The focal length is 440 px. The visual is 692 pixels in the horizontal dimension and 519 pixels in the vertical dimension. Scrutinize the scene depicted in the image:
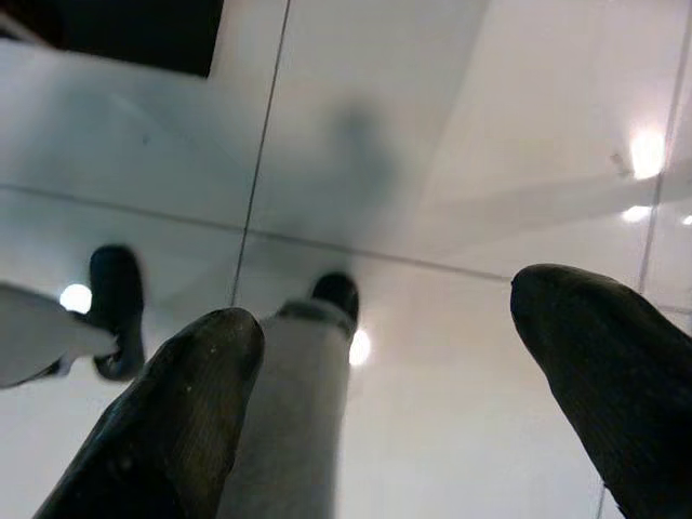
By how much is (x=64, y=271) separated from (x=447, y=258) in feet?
1.676

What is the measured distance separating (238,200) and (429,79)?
298mm

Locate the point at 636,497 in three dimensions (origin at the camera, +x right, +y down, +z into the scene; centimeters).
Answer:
(4.3, 3.6, 6.6)

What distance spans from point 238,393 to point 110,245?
58.3 centimetres

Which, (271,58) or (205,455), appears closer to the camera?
(205,455)

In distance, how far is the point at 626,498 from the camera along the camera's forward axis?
0.221 ft

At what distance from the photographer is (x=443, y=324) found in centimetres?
59.7

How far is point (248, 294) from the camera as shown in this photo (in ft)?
1.925

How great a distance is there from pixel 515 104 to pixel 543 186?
0.114 meters

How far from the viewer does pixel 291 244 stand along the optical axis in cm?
58.6

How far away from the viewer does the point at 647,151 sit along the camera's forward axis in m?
0.587

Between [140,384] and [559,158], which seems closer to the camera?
[140,384]

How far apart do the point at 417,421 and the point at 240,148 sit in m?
0.439

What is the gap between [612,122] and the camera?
585 millimetres

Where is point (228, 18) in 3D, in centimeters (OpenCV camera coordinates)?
(-15.6, -31.0, 57.6)

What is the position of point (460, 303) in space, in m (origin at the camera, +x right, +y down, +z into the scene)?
(0.151, 0.064, 0.594)

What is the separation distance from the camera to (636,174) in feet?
1.925

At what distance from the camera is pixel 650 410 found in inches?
2.43

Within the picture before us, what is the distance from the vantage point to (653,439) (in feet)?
0.201

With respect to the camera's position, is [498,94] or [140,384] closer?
[140,384]

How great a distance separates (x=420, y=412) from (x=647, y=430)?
0.580 meters
